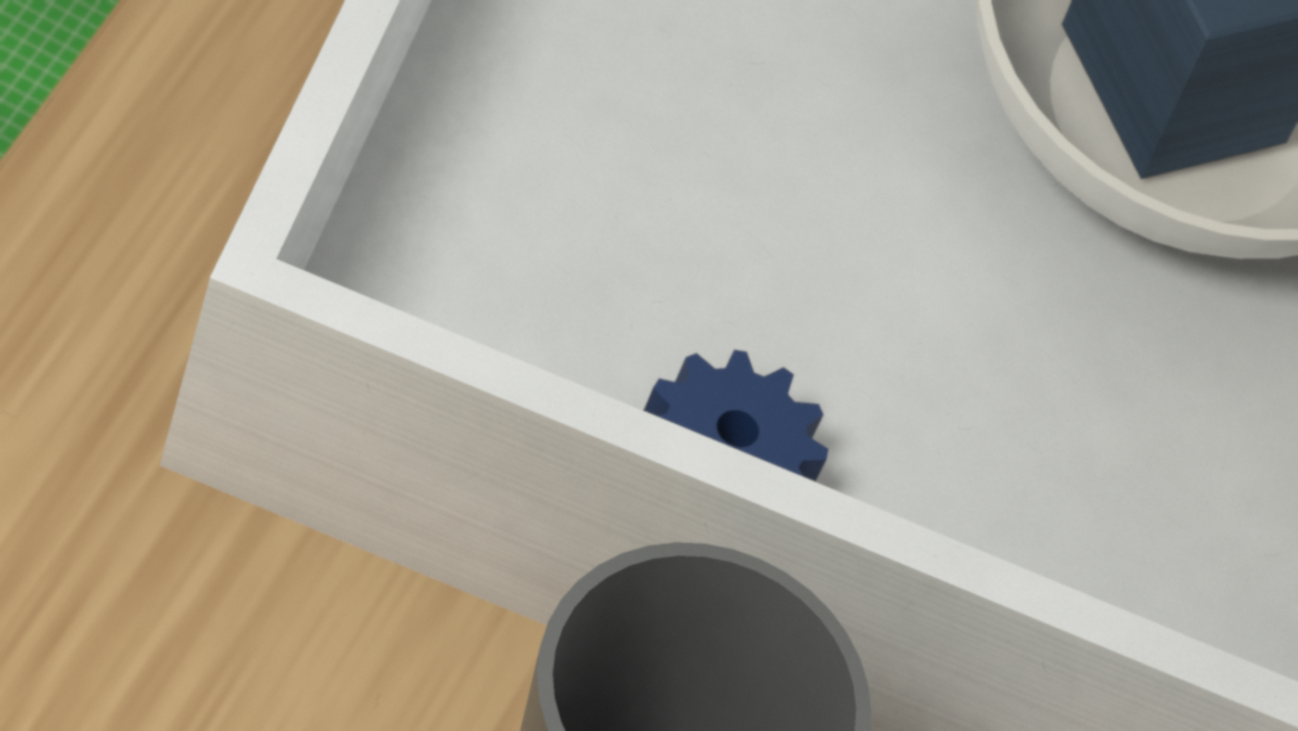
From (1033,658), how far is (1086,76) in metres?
0.207

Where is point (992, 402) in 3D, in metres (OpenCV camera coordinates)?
(0.079, 0.008, 1.064)

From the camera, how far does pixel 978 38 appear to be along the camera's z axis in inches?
44.14

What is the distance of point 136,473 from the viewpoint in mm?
1005

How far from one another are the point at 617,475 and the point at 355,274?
115 mm

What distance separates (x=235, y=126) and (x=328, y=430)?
0.112 metres

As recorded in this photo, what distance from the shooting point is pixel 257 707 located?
0.981 meters

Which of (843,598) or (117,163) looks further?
(117,163)

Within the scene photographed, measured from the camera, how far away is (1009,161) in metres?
1.103

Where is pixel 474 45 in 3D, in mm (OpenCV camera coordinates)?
(-41, -75, 1085)

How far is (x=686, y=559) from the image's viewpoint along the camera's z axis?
89.6 cm

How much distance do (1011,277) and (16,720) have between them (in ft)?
0.870

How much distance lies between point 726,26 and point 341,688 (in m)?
0.209

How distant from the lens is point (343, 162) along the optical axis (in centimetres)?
102.6

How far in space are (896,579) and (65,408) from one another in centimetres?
19.1

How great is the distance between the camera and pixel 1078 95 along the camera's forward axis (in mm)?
1113

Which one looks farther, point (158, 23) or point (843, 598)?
point (158, 23)

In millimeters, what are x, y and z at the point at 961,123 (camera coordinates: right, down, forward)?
(75, -58, 1106)

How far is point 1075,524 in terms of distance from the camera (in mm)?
1051

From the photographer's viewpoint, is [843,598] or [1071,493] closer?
[843,598]

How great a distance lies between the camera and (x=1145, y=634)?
0.951m
